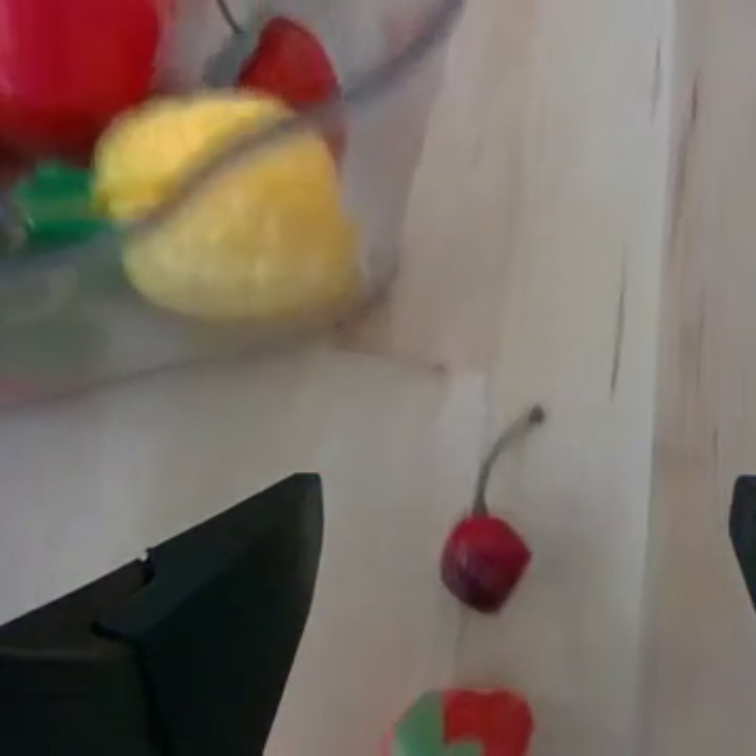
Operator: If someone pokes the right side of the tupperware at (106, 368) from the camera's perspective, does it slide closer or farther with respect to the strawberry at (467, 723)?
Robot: Farther
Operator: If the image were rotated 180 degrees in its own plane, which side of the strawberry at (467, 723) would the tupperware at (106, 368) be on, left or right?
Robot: Right
